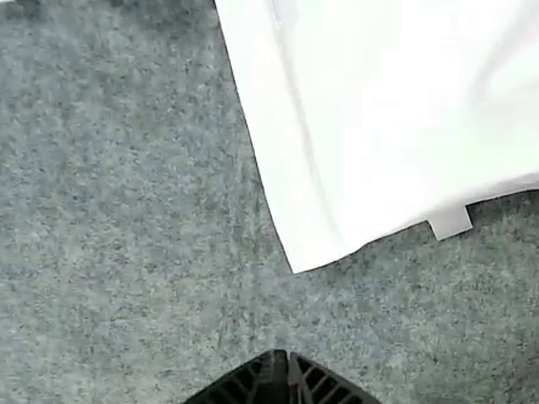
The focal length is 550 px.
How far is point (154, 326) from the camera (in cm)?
23.2
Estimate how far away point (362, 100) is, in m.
0.200
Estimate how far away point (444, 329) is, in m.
0.215
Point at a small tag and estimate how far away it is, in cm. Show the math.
Location: (450, 223)
Opposite edges: (432, 229), (468, 214)
Size in the image = √((468 - 432)² + (229 - 214)²) = 39 px
Actual size ≈ 1.4 cm
Depth = focal length × actual size / size in the image = 550 × 1.4 / 39 = 19.7 cm
